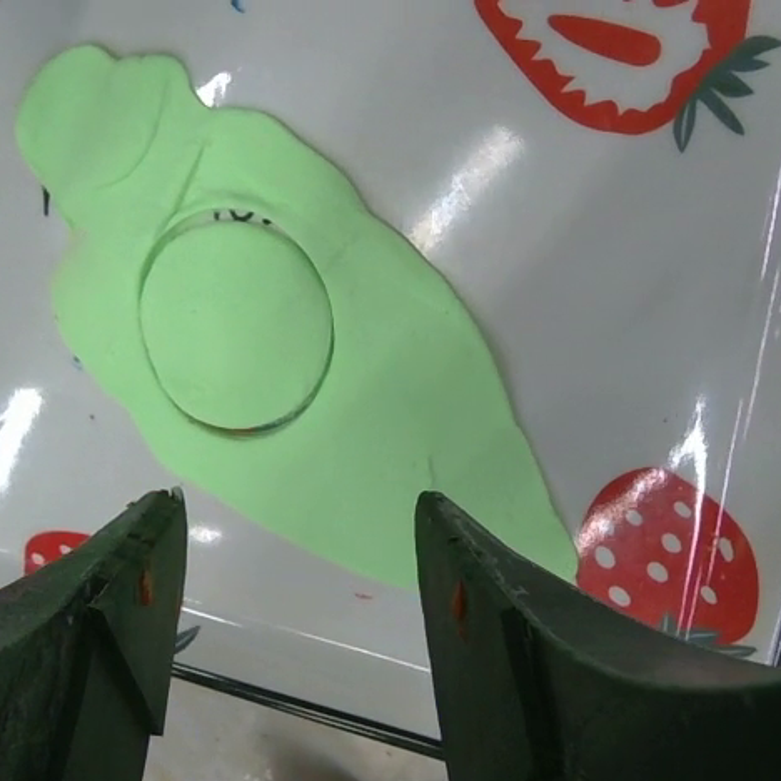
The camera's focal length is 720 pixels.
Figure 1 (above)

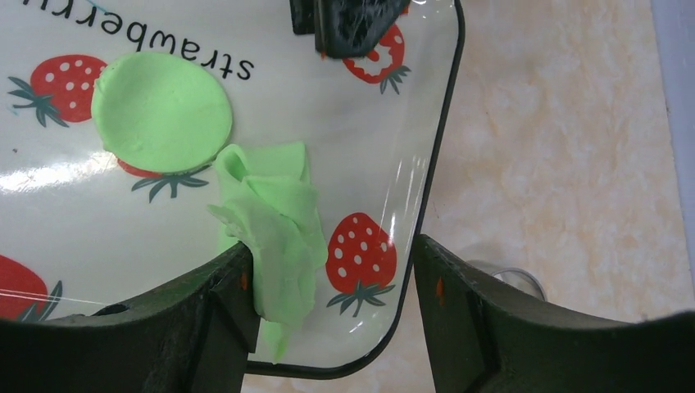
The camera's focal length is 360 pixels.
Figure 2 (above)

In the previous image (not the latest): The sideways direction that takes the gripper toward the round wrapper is left.
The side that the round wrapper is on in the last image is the left.
